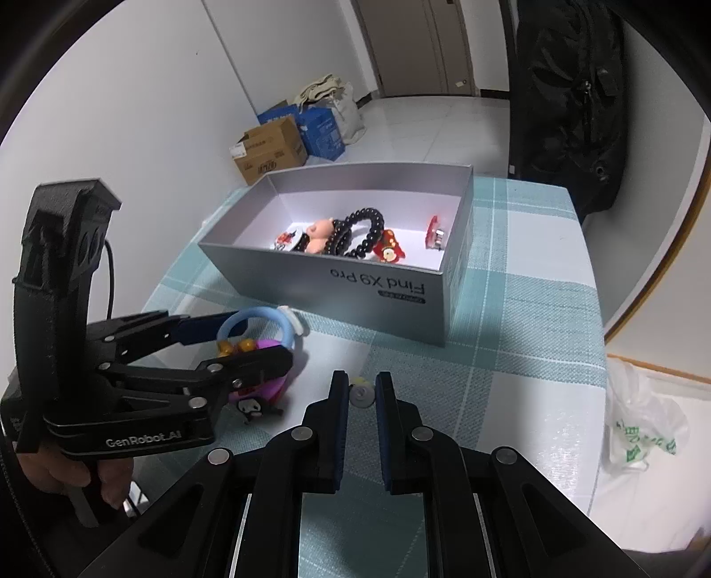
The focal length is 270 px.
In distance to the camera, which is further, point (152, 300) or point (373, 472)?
point (152, 300)

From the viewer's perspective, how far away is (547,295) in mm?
150

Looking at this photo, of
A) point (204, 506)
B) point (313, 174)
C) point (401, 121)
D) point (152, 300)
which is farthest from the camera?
point (401, 121)

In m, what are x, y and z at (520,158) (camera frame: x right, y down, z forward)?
(0.274, -0.261, 0.364)

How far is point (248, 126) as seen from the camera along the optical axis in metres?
1.014

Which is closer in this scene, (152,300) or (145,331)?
(145,331)

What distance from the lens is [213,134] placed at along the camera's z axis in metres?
0.867

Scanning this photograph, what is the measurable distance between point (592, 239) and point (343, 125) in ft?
4.439

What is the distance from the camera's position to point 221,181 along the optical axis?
993mm

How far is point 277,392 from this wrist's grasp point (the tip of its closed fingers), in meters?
0.059

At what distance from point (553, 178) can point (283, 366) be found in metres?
0.428

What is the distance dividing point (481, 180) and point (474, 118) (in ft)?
5.426

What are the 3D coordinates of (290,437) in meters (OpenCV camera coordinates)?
(-0.022, 0.039, 0.076)

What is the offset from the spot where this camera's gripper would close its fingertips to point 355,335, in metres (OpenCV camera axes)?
(-0.005, -0.020, 0.044)

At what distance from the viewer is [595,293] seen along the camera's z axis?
0.452ft

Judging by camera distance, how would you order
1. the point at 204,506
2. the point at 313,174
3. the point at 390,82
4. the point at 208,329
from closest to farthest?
1. the point at 204,506
2. the point at 208,329
3. the point at 313,174
4. the point at 390,82

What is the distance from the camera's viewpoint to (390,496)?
112 millimetres

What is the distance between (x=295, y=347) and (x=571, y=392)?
17.5 cm

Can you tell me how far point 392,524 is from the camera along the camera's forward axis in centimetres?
10.3

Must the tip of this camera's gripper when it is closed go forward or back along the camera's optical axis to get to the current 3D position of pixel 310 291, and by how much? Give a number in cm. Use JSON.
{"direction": "forward", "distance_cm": 3.4}

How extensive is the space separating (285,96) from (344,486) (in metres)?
1.701

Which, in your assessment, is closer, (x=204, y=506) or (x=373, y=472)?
(x=204, y=506)

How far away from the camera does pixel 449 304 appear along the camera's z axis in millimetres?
134

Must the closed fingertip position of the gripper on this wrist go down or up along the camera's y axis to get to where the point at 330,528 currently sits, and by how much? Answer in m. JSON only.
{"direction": "down", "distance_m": 0.077}

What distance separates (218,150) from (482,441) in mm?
1298

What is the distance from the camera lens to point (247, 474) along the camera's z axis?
62mm

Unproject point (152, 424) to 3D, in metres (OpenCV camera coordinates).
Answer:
(-0.078, 0.043, 0.073)
